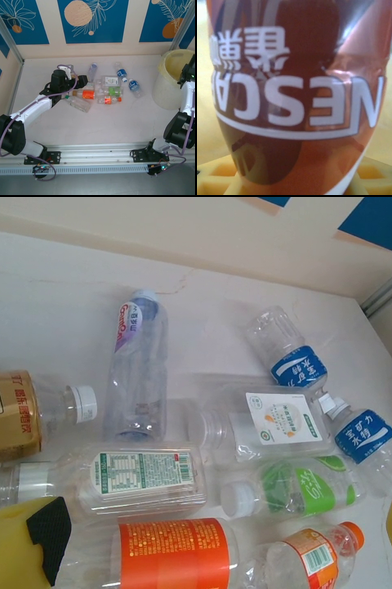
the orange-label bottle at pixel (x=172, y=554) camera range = 0.218 m.
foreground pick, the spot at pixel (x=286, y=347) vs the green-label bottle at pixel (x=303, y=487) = The green-label bottle at pixel (x=303, y=487).
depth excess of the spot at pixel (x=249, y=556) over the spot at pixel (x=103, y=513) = 0.050 m.
